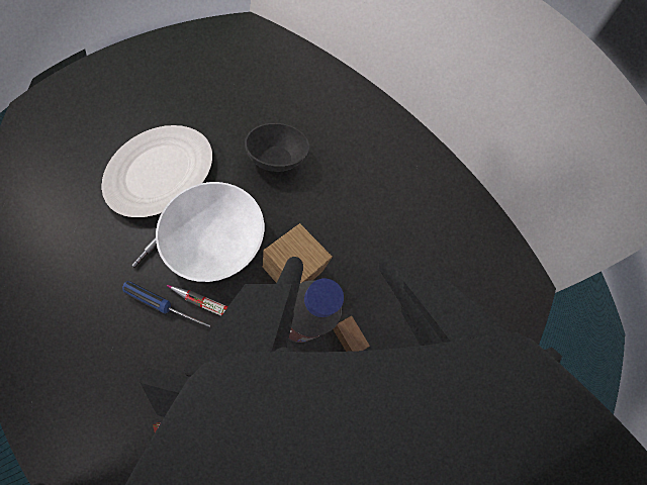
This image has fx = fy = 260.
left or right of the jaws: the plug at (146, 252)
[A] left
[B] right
A

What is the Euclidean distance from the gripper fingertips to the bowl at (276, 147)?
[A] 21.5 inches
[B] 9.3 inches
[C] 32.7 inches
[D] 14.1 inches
D

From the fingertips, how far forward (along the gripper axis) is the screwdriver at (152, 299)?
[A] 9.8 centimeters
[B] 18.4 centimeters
A

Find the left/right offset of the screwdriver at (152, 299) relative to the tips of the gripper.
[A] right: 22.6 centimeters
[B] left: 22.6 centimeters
B

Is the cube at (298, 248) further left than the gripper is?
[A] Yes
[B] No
A

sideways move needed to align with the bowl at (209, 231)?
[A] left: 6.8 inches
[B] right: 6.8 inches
A

